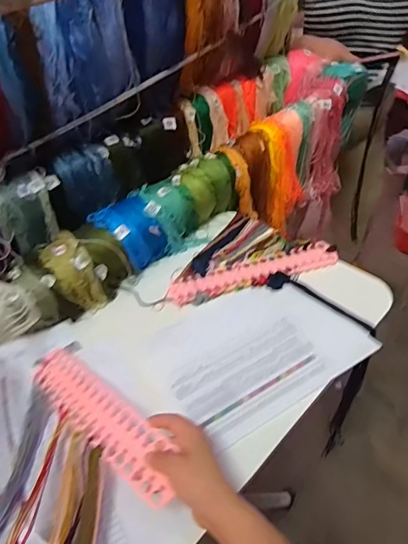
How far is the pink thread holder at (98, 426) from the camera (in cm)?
49.2
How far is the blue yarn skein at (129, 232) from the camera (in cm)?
71.9
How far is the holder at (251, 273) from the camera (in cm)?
69.2
